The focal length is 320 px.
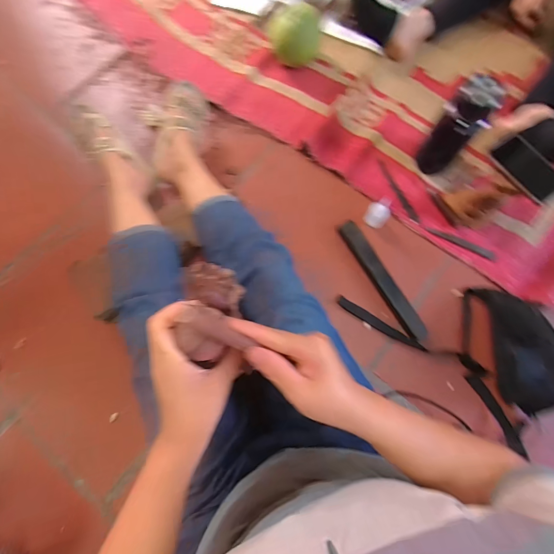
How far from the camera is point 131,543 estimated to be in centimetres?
26.6

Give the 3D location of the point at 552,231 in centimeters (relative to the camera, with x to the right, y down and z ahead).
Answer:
(62.5, -10.4, 71.9)

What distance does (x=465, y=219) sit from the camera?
2.442ft

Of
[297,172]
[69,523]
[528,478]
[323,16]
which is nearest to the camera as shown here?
[528,478]

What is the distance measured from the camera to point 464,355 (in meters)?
0.667

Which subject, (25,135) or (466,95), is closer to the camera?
(466,95)

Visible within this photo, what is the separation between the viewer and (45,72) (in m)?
0.848

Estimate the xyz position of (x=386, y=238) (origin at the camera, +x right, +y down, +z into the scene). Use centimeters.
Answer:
(25.8, -8.9, 74.4)

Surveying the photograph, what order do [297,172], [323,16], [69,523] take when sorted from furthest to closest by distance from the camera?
[323,16] > [297,172] > [69,523]

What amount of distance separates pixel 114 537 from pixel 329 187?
0.710 meters

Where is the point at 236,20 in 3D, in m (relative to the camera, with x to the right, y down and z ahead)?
(-0.115, -0.723, 0.892)

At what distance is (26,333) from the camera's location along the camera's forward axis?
2.228 feet

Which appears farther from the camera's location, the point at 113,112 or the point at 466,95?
the point at 113,112

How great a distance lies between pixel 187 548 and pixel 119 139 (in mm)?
732

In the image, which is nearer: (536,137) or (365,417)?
(365,417)

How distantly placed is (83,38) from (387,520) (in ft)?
3.996

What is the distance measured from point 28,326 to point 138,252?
326 millimetres

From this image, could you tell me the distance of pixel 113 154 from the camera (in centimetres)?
66.3

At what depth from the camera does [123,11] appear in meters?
0.894

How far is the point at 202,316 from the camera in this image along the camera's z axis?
0.266 meters

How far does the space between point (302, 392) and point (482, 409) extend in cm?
55.0

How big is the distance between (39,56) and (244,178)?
0.670 metres

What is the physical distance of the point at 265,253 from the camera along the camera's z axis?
50.5 centimetres
